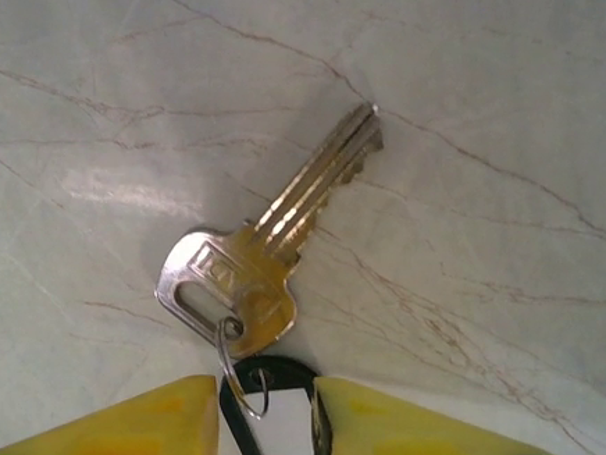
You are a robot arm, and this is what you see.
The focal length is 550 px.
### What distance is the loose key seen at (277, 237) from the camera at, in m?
It's 0.093 m away.

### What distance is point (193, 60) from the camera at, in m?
It's 0.083 m away.

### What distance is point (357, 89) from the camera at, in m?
It's 0.082 m away.

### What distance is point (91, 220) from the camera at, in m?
It's 0.098 m away.

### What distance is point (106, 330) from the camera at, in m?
It's 0.108 m away.

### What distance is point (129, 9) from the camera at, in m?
It's 0.081 m away.

